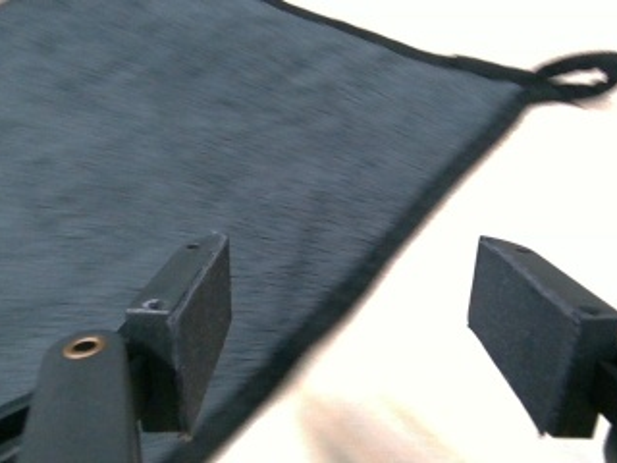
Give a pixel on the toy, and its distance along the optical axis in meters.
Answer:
Toy not visible
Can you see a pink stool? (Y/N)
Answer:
N
